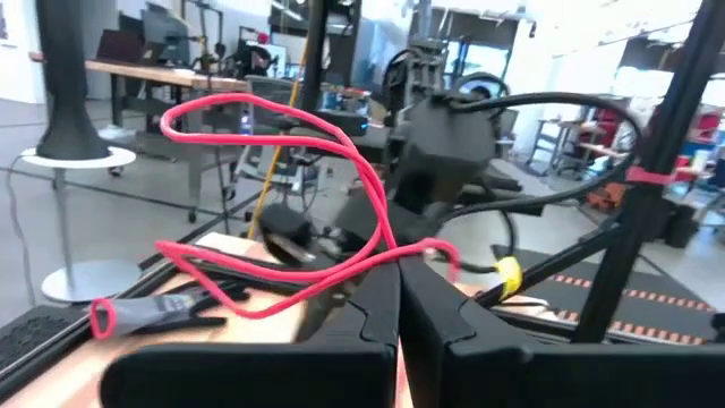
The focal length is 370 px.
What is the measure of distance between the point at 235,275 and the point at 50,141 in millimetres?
1479

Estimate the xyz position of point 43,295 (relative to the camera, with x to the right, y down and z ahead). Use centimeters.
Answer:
(-153.9, 41.8, 173.7)

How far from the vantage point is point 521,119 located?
5.221 meters

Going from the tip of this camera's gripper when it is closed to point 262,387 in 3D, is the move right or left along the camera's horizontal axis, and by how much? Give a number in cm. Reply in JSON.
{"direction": "left", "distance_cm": 2.0}

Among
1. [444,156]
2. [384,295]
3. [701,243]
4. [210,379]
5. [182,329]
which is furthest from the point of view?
[701,243]

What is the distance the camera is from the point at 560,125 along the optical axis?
503.6 centimetres

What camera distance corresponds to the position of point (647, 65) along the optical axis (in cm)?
479.9

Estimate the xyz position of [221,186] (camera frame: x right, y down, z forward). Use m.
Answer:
(-1.242, -0.185, 3.161)

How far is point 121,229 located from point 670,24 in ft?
21.231

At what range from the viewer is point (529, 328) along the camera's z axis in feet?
2.157

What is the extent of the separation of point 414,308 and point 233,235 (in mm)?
2765

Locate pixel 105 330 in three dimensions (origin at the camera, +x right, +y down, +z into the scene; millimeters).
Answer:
(-341, 161, 478)

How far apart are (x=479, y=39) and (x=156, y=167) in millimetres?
4497

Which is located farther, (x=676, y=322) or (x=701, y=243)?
(x=701, y=243)

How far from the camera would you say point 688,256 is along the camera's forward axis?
342.8 cm

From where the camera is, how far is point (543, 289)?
96.46 inches

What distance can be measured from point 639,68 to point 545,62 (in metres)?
1.173

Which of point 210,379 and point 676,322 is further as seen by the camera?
point 676,322

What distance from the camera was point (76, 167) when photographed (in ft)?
5.036

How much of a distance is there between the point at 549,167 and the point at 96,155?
16.826ft

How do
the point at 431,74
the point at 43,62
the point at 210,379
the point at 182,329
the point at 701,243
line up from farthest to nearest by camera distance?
the point at 701,243 → the point at 43,62 → the point at 182,329 → the point at 431,74 → the point at 210,379

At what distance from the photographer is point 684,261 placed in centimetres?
331.2

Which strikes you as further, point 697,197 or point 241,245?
point 697,197

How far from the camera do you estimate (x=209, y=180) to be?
11.426 feet

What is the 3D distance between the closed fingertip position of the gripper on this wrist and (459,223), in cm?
352.9

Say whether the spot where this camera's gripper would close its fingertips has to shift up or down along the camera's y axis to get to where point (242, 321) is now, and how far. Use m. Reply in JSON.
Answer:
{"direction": "down", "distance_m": 0.161}

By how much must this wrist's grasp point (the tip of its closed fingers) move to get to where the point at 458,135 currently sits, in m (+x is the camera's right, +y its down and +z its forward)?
(0.056, -0.071, 0.153)
